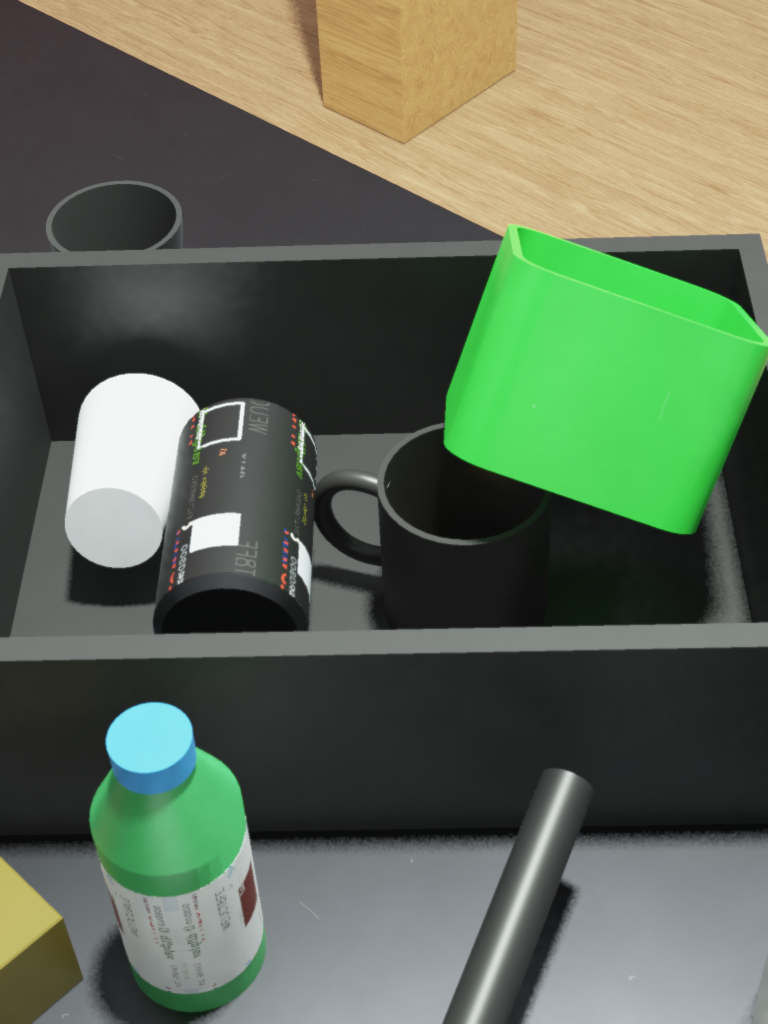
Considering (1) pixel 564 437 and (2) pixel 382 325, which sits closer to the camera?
(1) pixel 564 437

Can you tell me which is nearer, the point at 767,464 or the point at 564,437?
the point at 564,437

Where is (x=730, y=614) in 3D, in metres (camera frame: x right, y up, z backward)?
(0.166, -0.049, -0.795)

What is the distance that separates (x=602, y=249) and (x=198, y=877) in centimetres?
37.5

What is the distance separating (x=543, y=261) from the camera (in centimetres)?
78.3

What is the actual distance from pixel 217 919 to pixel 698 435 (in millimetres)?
272

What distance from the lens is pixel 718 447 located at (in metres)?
0.685

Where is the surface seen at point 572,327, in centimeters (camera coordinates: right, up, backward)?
(7.6, 7.4, -66.9)

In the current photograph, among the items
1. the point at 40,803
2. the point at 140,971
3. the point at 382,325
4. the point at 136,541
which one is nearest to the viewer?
the point at 140,971

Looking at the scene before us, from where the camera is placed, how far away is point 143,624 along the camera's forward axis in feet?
2.637

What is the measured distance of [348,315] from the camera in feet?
2.735

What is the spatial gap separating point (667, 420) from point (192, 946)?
281 mm

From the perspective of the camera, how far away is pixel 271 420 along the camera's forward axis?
29.83 inches

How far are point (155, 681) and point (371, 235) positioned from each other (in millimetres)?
449

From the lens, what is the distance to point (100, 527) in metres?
0.780

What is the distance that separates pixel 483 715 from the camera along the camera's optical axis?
2.173ft

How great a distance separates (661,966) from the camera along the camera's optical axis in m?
0.671
